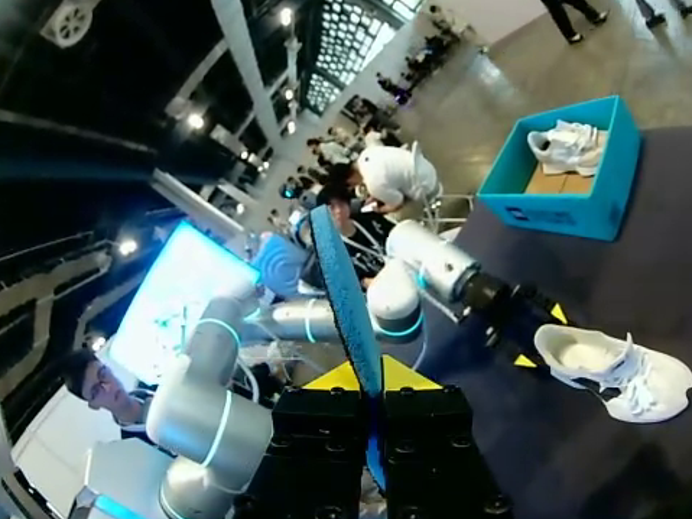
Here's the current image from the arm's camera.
Which of point (571,182) and the shoe located at (614,373) is at the greater distance from the camera?
(1) the shoe located at (614,373)
(2) point (571,182)
(2) point (571,182)
how far away is point (311,28) from the camera in this shot
(1) 5.98 m
(2) 12.81 m
(3) 4.09 m
(4) 8.75 m
(1) 5.98 m
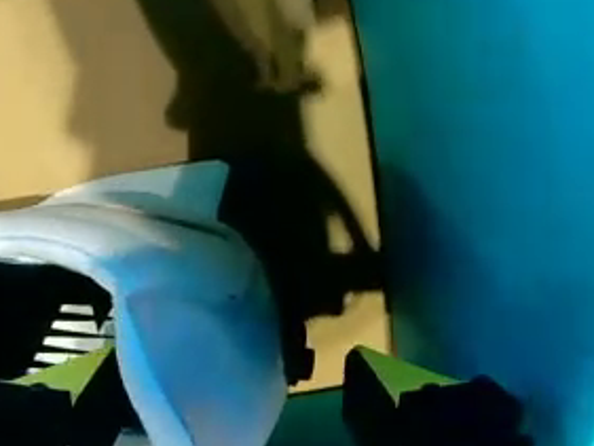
Which of point (351,153) and point (493,87) is at the greater distance from the camera?
(1) point (351,153)
(2) point (493,87)
(1) point (351,153)
how far away is point (508,335) from the camera in this shot
(1) 0.15 m
(2) 0.10 m
(2) 0.10 m
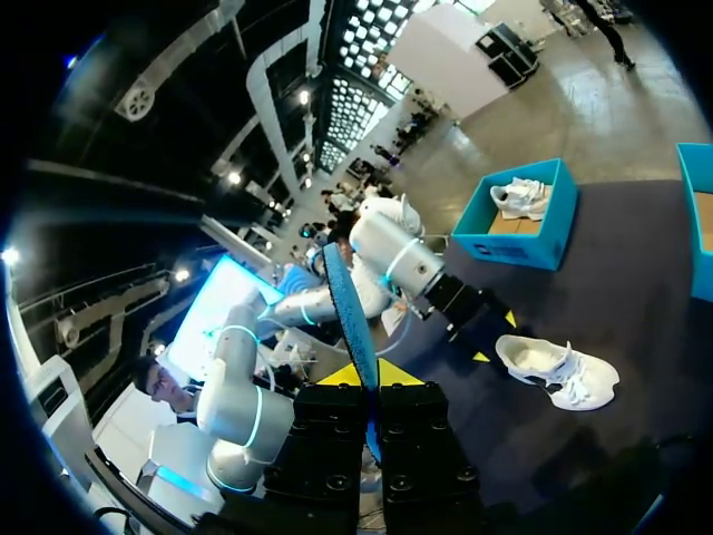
Which of the shoe located at (557,371) and point (286,363) is at the greater distance from the camera?
(1) point (286,363)
(2) the shoe located at (557,371)
(1) point (286,363)
how far away is point (248,210) from the camera in this shot
(1) 4.56 m
(2) 6.65 m
(3) 9.69 m
(4) 3.13 m
(2) 6.65 m
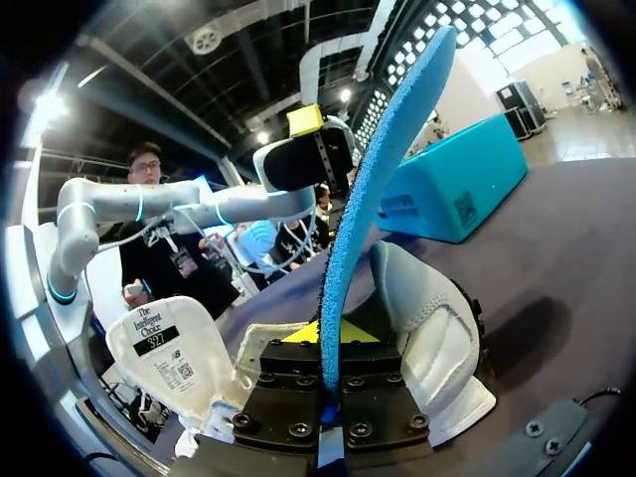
Which of point (217,367) and point (265,368) is at the greater distance from the camera?
(1) point (217,367)
(2) point (265,368)
(1) point (217,367)
how far away is point (412,274) from the camera in this shot
(1) 0.10 m
(2) 0.05 m
(1) 0.10 m
